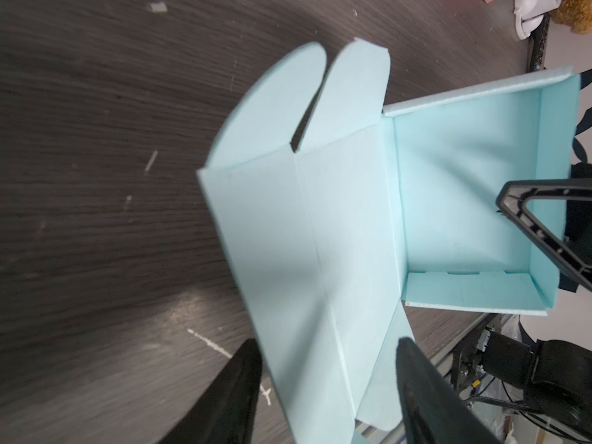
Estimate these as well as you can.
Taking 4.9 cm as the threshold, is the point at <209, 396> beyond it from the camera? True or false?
True
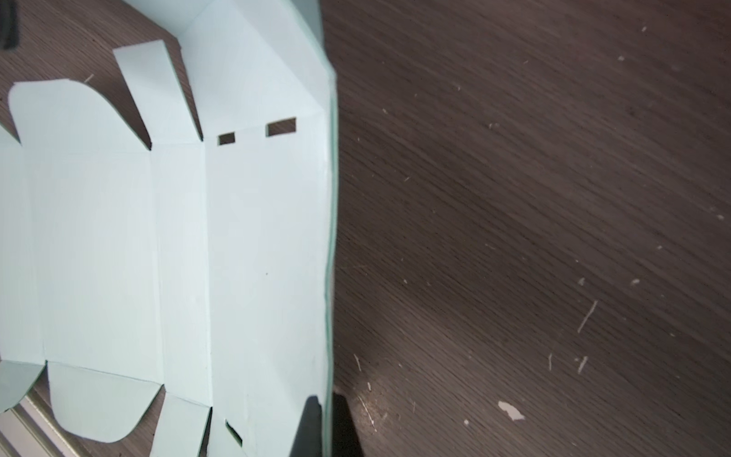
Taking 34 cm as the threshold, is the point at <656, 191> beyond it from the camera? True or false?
False
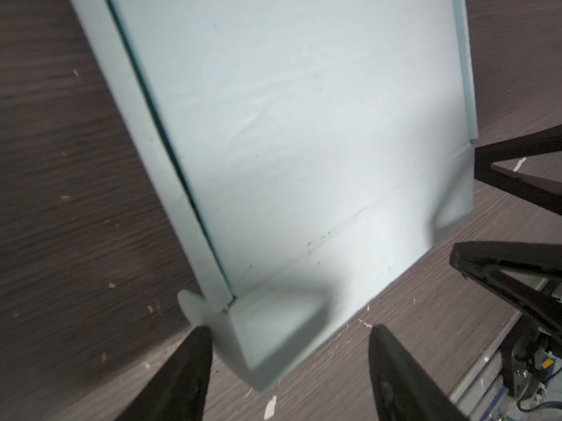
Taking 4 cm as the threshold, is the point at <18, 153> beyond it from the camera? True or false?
True
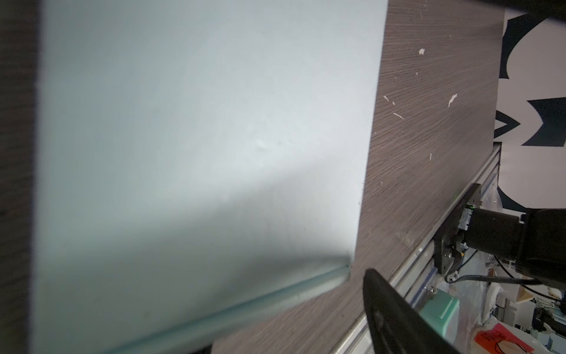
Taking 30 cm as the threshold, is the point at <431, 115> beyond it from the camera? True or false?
False
